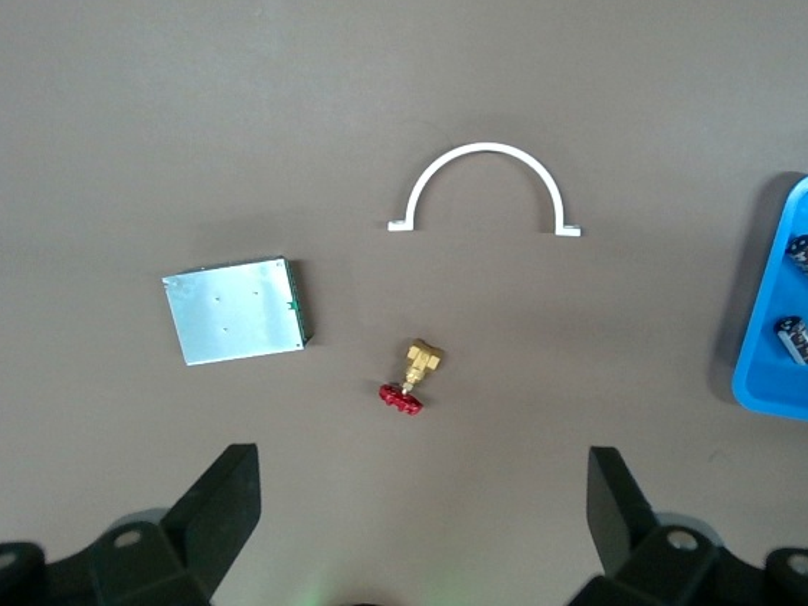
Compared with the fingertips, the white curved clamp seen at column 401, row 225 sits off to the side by 49 millimeters to the left.
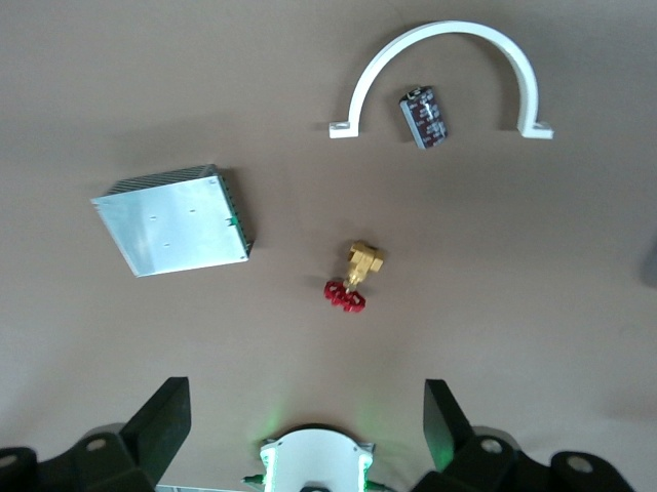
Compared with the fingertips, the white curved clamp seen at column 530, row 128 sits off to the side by 185 millimeters to the right.
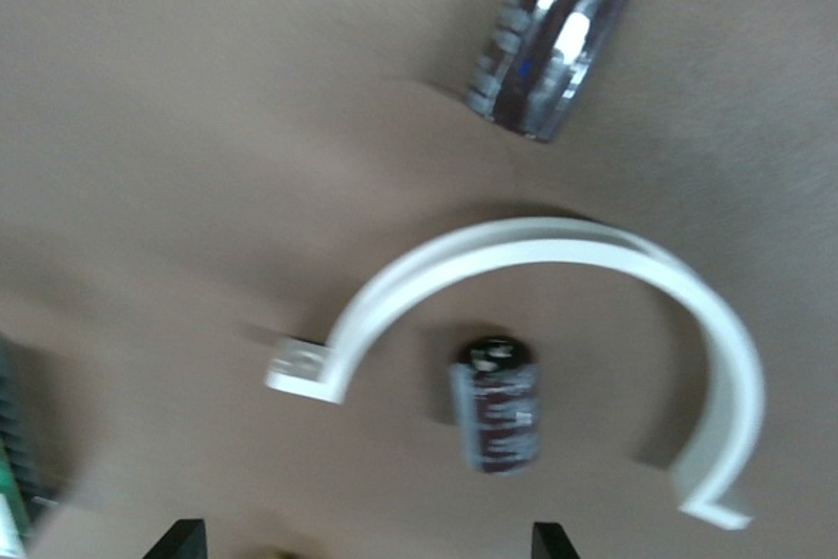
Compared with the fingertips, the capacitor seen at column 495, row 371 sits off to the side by 43 millimeters to the right.
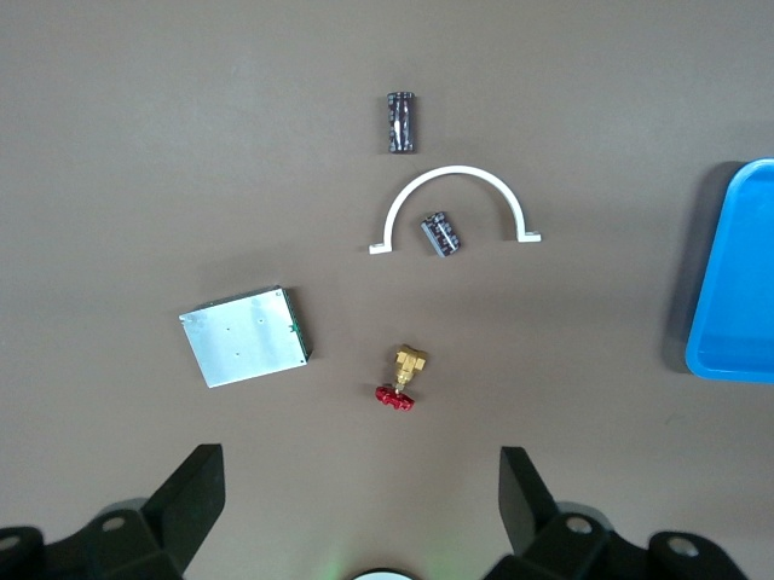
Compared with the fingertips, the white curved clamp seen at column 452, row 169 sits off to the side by 79 millimeters to the right.
